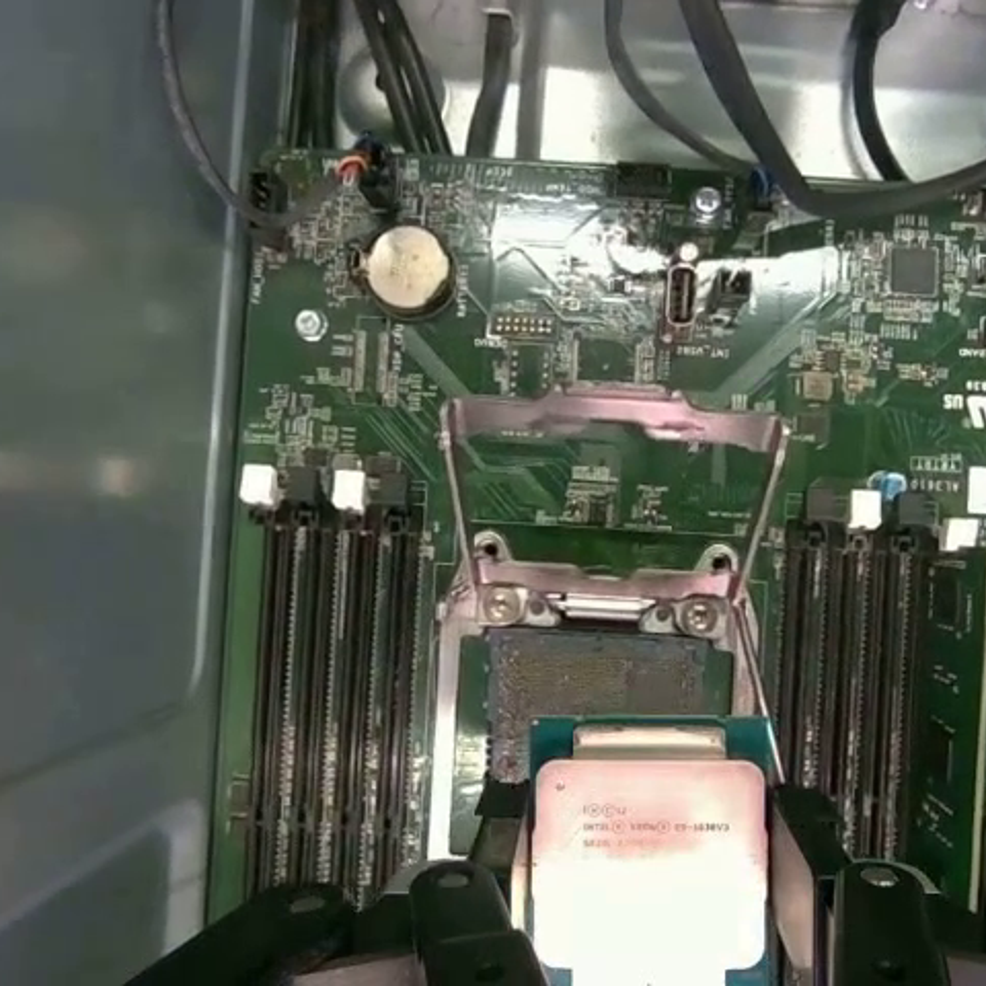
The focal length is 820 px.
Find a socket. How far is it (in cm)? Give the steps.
Location: (602, 689)
Opposite edges: (487, 709), (731, 664)
Size in pixels = √((731 - 487)² + (709 - 664)²) = 248 px
True size ≈ 5.9 cm
Distance = focal length × true size / size in pixels = 820 × 5.9 / 248 = 19.5 cm
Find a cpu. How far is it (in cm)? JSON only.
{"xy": [648, 851], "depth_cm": 15.1}
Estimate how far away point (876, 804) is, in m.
0.194
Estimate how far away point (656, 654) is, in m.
0.193
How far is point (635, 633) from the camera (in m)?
0.193
